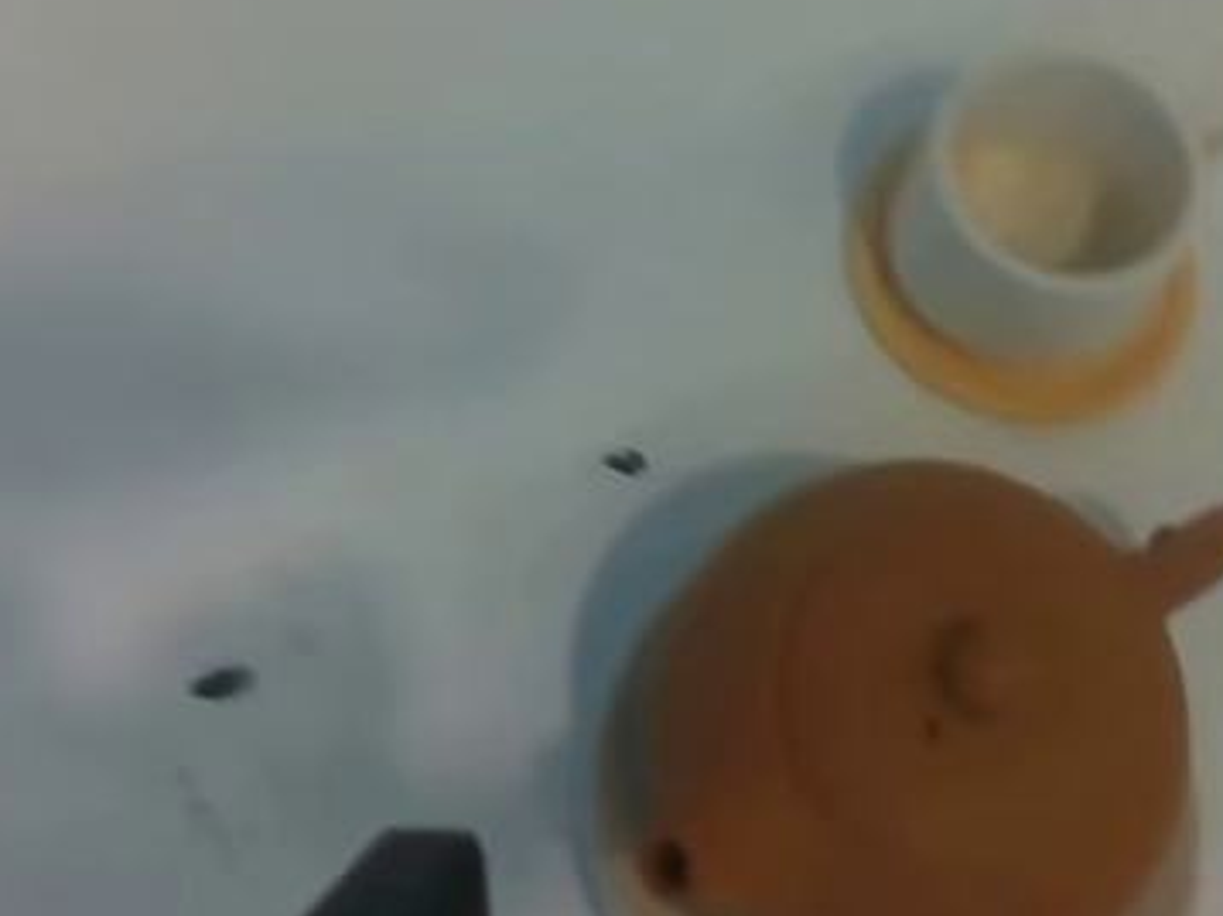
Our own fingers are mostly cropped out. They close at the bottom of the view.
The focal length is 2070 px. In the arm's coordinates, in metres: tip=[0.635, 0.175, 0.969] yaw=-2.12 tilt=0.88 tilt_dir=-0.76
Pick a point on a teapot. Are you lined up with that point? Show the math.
Teapot: pixel (937, 746)
Where the gripper would land, going straight down: below the image
Gap right in the image ~ 0.051 m
Gap up in the image ~ 0.059 m
Image right, in the arm's axes = (cos(yaw), sin(yaw)) = (cos(-2.12), sin(-2.12)) = (-0.522, -0.853)
Image up, in the arm's axes = (-sin(yaw), cos(yaw)) = (0.853, -0.522)
Move = gap right * image right + gap up * image up = 0.051 * (-0.522, -0.853) + 0.059 * (0.853, -0.522) = (0.024, -0.074) m
Goal = tip + move = (0.635, 0.175) + (0.024, -0.074) = (0.659, 0.101) m
Distance to move = sqrt(0.024**2 + (-0.074)**2) = 0.078 m
Lined up (within 0.02 m)? 0.078 >= 0.02, so no
